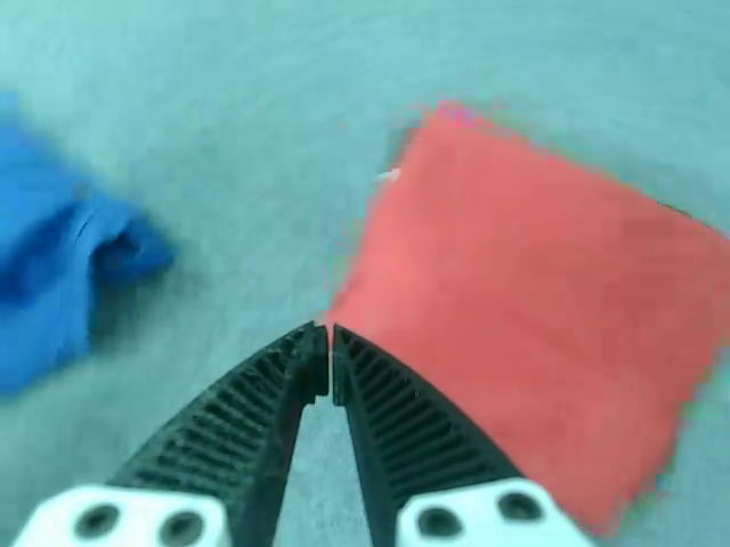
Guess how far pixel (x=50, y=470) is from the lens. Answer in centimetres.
28.7 centimetres
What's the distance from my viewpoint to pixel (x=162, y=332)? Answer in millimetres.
295 millimetres
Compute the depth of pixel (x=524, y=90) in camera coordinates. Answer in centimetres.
31.6 centimetres
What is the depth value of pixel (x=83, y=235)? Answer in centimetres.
26.6 centimetres
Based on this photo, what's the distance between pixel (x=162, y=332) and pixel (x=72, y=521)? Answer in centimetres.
23.4 centimetres
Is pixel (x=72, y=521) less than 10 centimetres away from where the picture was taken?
yes
